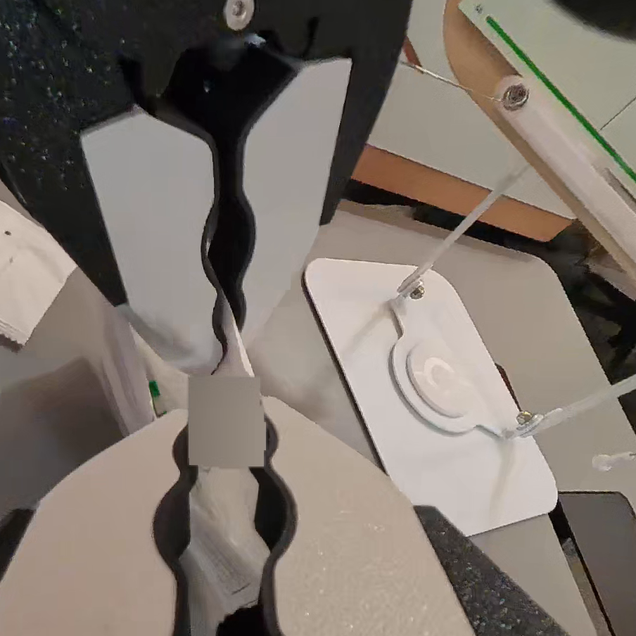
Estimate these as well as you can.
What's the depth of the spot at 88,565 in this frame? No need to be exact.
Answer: The camera is 7 cm from the spot at 88,565.
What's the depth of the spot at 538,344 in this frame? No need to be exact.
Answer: The camera is 57 cm from the spot at 538,344.
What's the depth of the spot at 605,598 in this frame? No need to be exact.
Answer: The camera is 41 cm from the spot at 605,598.
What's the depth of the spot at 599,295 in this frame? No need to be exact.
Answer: The camera is 242 cm from the spot at 599,295.
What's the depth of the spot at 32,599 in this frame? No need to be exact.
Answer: The camera is 7 cm from the spot at 32,599.
